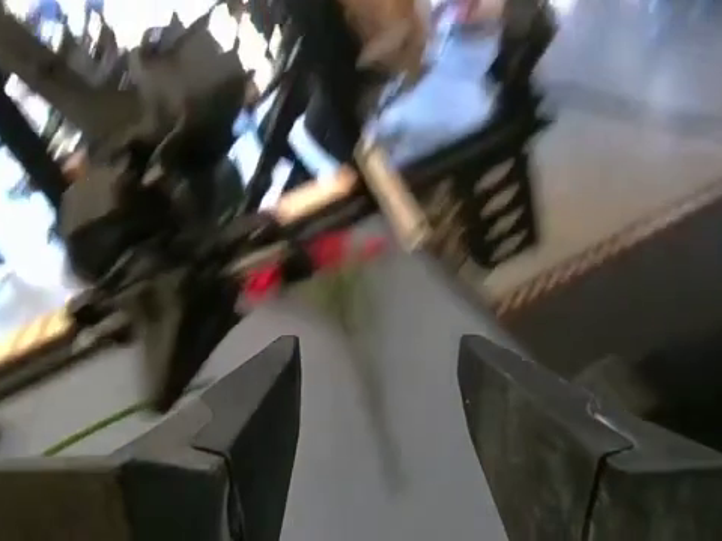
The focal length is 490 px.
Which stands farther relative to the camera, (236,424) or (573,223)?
(573,223)

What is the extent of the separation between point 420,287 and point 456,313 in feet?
0.190

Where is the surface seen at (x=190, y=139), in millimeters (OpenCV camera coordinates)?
(-110, -85, 308)

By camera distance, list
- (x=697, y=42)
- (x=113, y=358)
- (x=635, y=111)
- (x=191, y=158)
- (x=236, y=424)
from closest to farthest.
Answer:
(x=236, y=424), (x=191, y=158), (x=113, y=358), (x=635, y=111), (x=697, y=42)

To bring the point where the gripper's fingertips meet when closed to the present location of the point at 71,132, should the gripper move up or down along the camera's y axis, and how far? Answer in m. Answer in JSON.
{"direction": "up", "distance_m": 0.130}

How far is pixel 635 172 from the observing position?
6.356ft

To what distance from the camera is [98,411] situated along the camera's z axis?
534 millimetres

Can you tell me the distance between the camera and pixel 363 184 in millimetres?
647

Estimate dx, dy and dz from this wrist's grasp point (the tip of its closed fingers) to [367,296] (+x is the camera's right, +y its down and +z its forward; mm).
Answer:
(2, 9, 424)

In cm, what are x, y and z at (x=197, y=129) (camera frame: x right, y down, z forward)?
(-10.4, -9.0, 30.6)

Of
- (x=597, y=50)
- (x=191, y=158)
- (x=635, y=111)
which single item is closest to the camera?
(x=191, y=158)

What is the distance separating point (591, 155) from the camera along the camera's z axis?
6.974ft

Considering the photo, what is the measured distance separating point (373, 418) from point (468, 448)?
0.275ft

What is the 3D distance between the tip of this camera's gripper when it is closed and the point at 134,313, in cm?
23.4

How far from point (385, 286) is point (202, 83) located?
0.997ft

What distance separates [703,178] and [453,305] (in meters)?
1.746

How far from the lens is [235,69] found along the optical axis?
1.003 feet

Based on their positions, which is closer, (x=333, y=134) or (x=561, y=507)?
(x=561, y=507)

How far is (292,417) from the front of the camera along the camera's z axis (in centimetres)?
9.3

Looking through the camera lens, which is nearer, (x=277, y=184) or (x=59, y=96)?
(x=59, y=96)

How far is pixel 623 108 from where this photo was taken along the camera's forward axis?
234.9cm

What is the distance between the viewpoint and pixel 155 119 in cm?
30.4

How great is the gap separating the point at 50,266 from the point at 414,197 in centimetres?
335.3

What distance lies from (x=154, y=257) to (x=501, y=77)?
536mm

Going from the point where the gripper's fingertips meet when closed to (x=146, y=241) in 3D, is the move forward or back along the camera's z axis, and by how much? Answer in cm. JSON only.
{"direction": "forward", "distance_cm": 19.0}

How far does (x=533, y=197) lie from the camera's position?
0.735m

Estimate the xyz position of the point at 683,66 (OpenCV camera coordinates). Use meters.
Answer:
(1.571, -0.995, 2.456)
